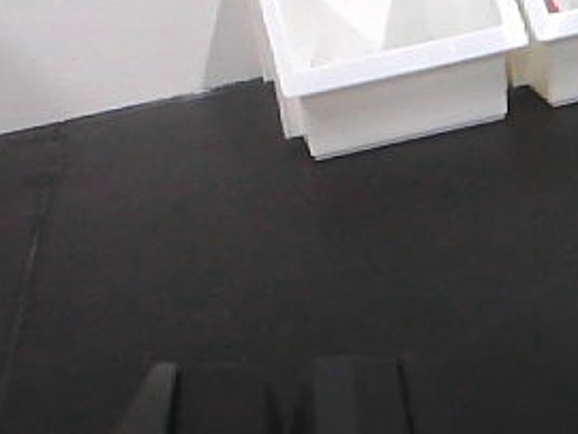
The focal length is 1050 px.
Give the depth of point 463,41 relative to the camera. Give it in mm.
approx. 634 mm
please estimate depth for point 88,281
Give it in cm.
approx. 58.5 cm
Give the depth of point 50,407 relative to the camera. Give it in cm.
approx. 47.6 cm
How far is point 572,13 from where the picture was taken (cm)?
approx. 63.9 cm
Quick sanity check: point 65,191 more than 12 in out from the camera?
yes
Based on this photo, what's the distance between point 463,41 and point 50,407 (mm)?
approx. 326 mm
